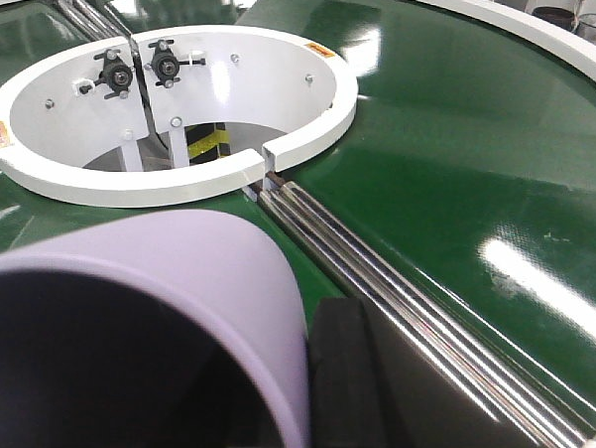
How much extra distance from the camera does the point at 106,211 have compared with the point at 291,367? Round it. 58 cm.
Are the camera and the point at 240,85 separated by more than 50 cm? Yes.
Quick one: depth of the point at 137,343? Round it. 15 cm.
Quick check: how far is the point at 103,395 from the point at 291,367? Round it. 8 cm.
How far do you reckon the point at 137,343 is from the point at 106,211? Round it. 56 cm.
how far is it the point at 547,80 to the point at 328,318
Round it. 106 cm.
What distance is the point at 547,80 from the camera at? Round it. 99 cm.
